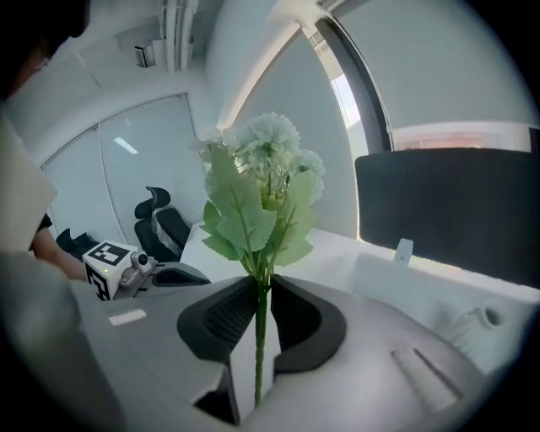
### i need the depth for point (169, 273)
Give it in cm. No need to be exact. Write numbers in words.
sixteen centimetres

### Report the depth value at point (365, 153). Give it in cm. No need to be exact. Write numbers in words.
forty-four centimetres

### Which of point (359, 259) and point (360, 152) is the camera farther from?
point (360, 152)

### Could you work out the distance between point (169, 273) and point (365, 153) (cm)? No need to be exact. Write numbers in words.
seventy-three centimetres

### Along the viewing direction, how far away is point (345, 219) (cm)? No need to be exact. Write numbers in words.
fifty-five centimetres

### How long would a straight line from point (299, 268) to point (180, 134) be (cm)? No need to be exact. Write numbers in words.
one hundred sixty-nine centimetres

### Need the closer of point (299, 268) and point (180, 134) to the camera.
point (299, 268)

